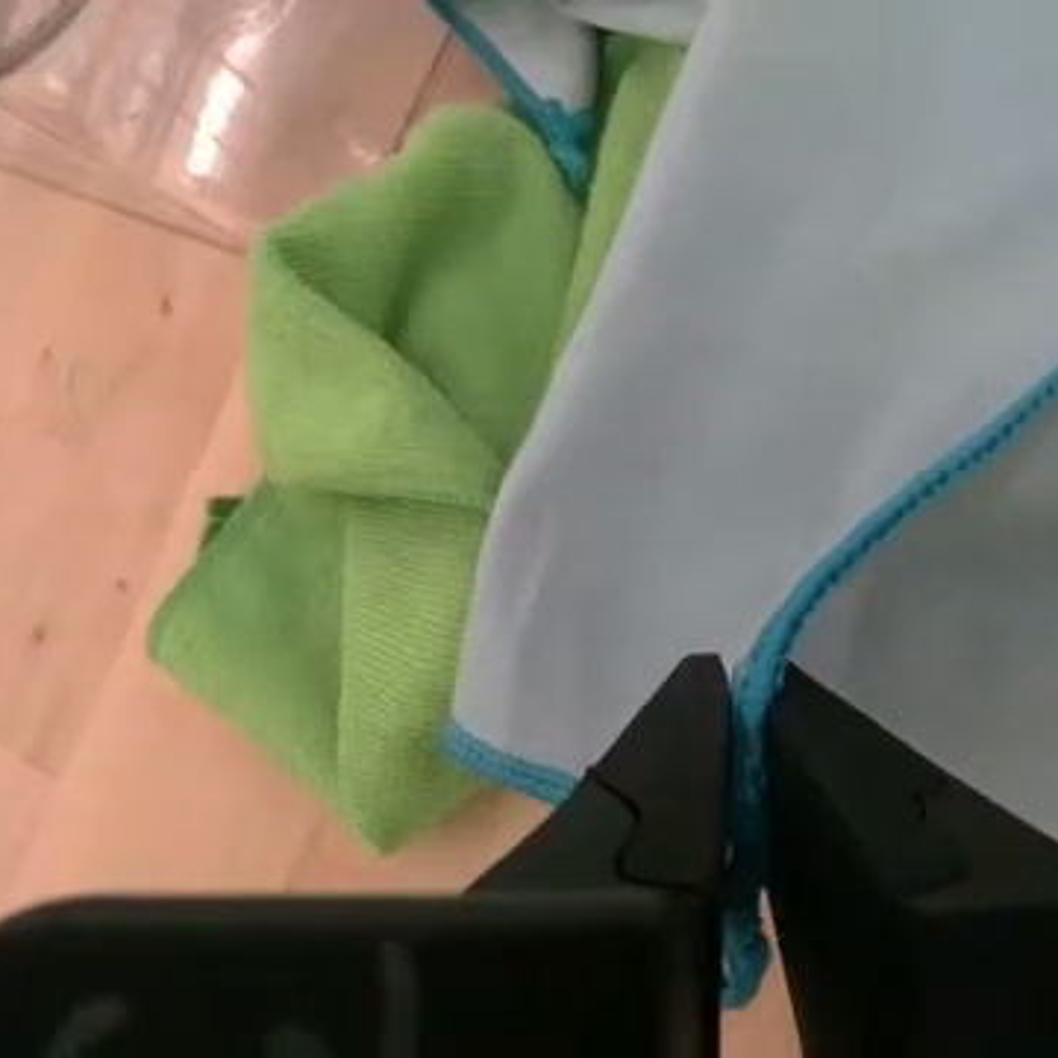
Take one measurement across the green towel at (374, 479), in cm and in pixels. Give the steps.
Actual span ≈ 17.7 cm
Opposite edges: (293, 772), (479, 107)
Span in pixels = √((479 − 293)² + (772 − 107)²) = 691 px
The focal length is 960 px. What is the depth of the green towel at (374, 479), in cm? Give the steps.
Distance = focal length × actual span ÷ span in pixels = 960 × 17.7 ÷ 691 = 24.6 cm
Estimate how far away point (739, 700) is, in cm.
9.7
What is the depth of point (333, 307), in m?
0.210
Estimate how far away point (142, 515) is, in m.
0.294
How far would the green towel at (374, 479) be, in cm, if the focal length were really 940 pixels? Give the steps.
Distance = focal length × actual span ÷ span in pixels = 940 × 17.7 ÷ 691 = 24.1 cm
